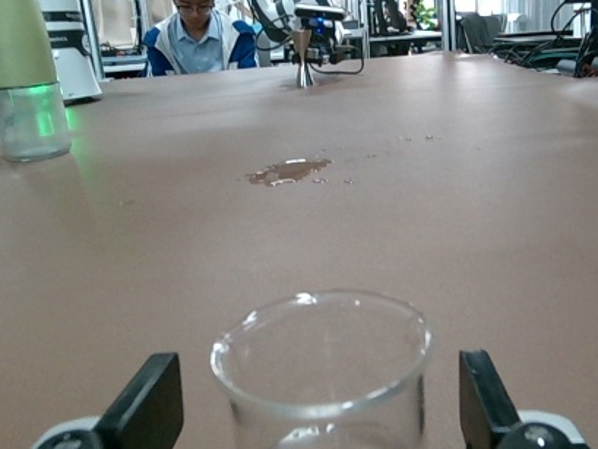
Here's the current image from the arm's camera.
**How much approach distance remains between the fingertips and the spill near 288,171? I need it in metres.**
0.361 metres.

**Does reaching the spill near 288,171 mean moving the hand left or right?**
Left.

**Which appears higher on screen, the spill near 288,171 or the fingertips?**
The spill near 288,171.

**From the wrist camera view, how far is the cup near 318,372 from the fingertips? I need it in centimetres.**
1.3 centimetres.

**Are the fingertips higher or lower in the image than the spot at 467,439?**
Higher.

